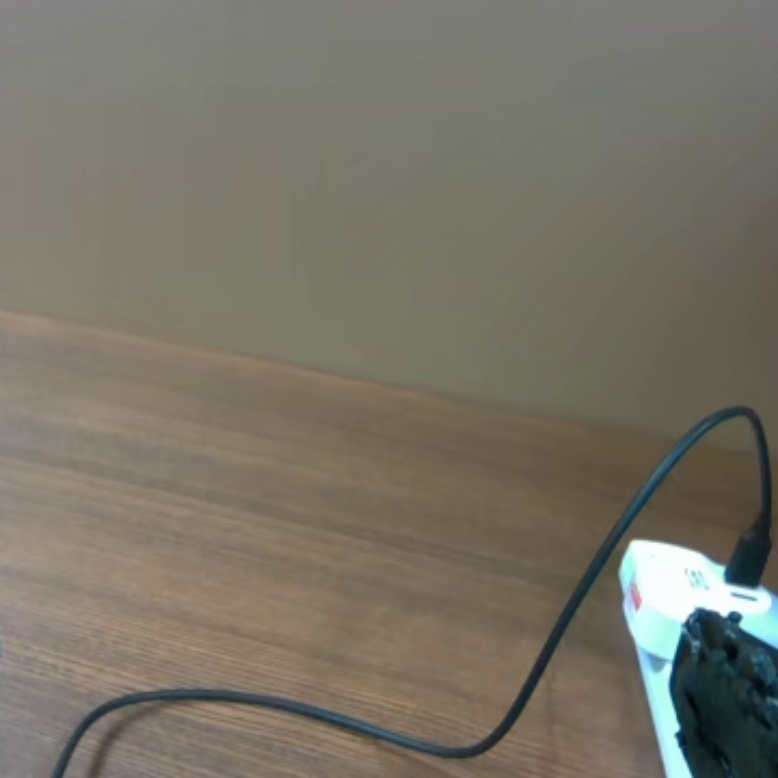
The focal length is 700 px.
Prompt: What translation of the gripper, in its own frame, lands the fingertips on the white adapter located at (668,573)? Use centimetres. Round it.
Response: 16 centimetres right; 15 centimetres down; 20 centimetres forward

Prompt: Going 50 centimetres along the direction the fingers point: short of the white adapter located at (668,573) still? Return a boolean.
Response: false

